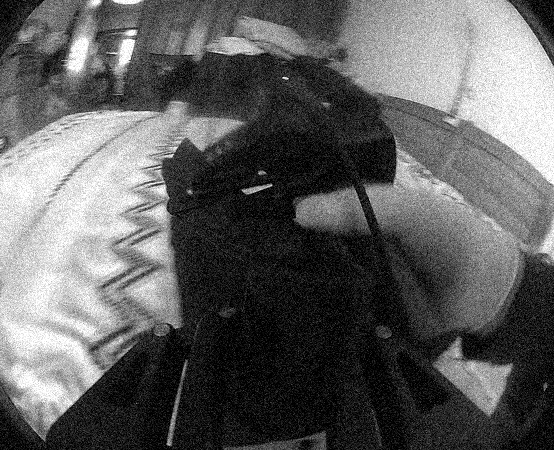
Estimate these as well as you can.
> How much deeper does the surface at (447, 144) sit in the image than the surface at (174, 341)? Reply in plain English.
The surface at (447, 144) sits deeper in the scene than the surface at (174, 341), by 71.9 cm.
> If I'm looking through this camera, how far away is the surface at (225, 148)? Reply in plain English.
Along the camera's viewing axis, the surface at (225, 148) is 14.0 cm out.
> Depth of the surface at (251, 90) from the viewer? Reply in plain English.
The range from the camera to the surface at (251, 90) is 122.9 cm.
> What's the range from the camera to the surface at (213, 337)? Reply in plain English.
The surface at (213, 337) appears at a camera distance of 7.0 cm.
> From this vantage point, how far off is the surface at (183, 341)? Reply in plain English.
Measured from the camera, the surface at (183, 341) is 7.2 cm away.
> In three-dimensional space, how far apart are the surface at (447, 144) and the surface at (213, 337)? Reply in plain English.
The vector from the surface at (447, 144) to the surface at (213, 337) has a length of 123.8 cm.
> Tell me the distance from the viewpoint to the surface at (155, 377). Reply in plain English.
In this image, the depth of the surface at (155, 377) is roughly 4.7 cm.
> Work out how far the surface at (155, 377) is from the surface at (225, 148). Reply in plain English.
The surface at (155, 377) and the surface at (225, 148) sit about 13.7 cm from each other.
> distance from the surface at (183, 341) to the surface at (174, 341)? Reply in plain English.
The Euclidean distance from the surface at (183, 341) to the surface at (174, 341) measures 0.4 cm.
